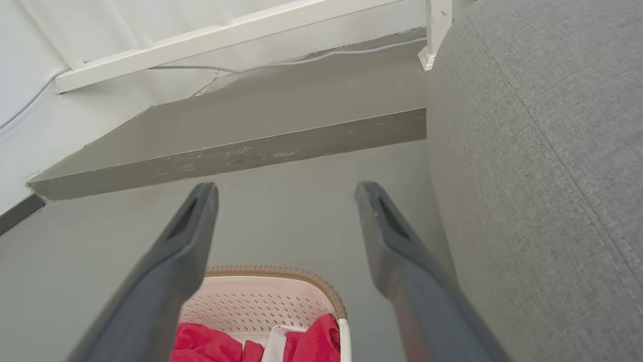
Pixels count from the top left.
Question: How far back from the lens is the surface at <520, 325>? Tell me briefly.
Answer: 22.1 centimeters from the camera.

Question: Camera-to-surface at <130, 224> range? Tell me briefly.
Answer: About 71.7 centimeters from the camera.

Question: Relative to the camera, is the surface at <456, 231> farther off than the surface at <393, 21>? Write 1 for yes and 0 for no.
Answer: 0

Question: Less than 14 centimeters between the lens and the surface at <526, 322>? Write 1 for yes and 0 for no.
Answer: 0

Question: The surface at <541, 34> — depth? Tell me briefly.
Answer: It's 27.3 centimeters away.

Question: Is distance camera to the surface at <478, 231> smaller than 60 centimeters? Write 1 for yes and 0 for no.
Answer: 1

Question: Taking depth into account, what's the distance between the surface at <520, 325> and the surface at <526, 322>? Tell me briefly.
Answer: About 0.7 centimeters apart.

